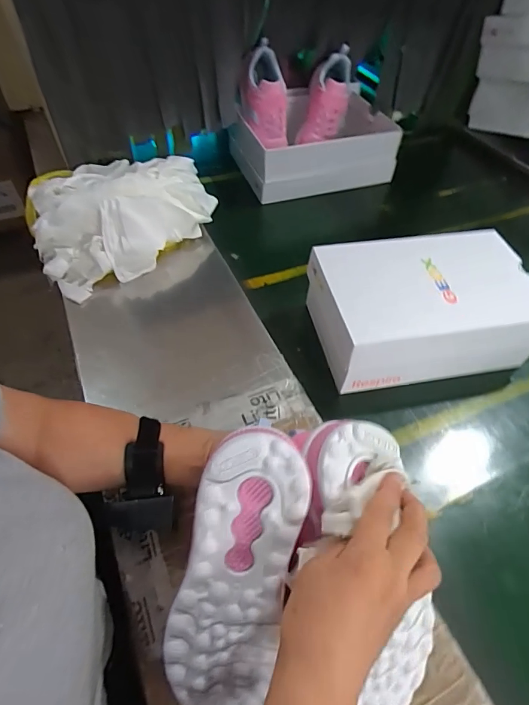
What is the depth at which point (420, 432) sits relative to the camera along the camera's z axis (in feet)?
1.77

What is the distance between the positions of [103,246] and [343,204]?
518mm

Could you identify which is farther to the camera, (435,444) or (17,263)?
(17,263)

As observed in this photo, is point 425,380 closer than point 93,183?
Yes

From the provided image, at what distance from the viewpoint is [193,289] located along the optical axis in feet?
3.50

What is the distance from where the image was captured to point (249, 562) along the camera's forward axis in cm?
30.2

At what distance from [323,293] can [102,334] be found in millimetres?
703

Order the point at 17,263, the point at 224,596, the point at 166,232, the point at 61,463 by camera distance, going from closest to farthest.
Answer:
the point at 224,596 → the point at 61,463 → the point at 166,232 → the point at 17,263

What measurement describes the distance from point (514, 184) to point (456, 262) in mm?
521

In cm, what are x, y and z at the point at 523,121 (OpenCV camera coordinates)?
(60.0, -53.6, 95.2)

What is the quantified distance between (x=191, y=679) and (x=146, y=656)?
84mm

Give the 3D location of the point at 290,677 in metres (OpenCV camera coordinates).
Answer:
(0.015, 0.184, 0.233)

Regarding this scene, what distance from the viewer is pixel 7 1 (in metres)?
0.59

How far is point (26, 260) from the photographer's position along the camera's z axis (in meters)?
1.67

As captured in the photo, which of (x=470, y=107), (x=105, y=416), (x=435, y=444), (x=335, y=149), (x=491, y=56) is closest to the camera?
(x=105, y=416)

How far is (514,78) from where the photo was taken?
928 mm

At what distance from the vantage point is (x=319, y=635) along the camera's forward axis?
24.3 cm

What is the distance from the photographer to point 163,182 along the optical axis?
0.70 meters

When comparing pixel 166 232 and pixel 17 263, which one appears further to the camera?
pixel 17 263

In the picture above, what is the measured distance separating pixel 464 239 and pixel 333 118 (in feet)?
1.52

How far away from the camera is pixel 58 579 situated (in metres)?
0.26

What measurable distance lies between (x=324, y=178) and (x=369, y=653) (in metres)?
0.84

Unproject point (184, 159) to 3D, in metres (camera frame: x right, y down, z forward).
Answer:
(-0.150, -0.359, 0.764)
